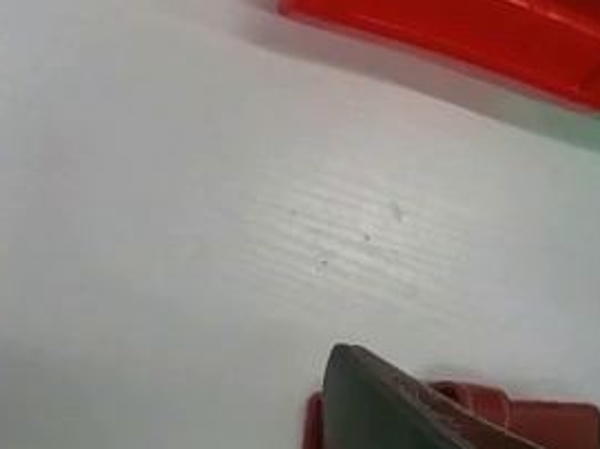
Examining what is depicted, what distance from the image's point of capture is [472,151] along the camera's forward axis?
0.339 m

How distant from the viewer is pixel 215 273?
0.945ft

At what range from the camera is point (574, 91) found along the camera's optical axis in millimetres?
318

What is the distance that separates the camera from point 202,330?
0.286 m

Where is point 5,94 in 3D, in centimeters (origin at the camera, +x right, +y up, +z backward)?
(-8.0, 3.6, -25.2)

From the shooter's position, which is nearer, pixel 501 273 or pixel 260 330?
pixel 260 330

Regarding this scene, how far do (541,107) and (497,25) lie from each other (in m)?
0.073

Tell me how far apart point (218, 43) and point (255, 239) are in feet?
0.197

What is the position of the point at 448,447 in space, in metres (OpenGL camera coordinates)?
(0.014, -0.023, -0.101)

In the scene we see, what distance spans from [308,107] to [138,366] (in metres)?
0.096

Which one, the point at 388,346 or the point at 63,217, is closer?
the point at 63,217

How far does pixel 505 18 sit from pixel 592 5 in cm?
5.2

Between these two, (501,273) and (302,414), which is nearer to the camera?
(302,414)

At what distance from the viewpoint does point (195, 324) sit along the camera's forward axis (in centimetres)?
28.5

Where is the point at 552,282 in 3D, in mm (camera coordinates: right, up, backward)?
(86, -21, -361)

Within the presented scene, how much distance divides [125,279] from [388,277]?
9.2cm

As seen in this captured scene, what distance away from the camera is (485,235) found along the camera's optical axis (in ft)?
1.128

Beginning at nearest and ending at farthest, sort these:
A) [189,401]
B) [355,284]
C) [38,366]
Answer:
[38,366]
[189,401]
[355,284]

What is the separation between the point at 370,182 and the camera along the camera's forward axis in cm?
31.7

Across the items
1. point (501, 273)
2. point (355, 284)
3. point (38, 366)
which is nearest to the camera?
point (38, 366)

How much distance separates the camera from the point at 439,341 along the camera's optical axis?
335mm

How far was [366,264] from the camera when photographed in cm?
31.7

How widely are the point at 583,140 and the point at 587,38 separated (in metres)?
0.070
